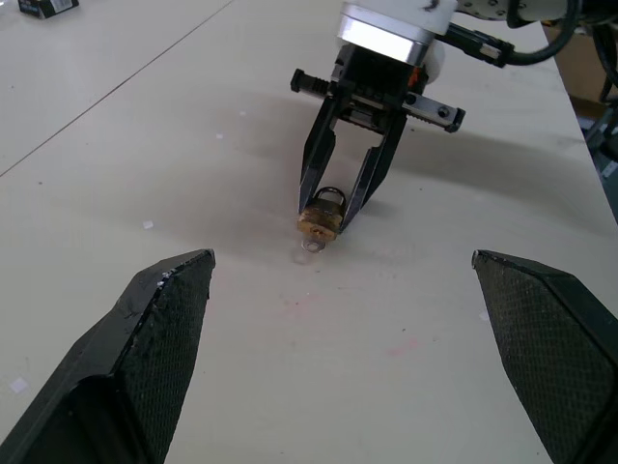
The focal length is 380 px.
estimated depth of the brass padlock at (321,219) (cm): 21.2
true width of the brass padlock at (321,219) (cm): 2.3
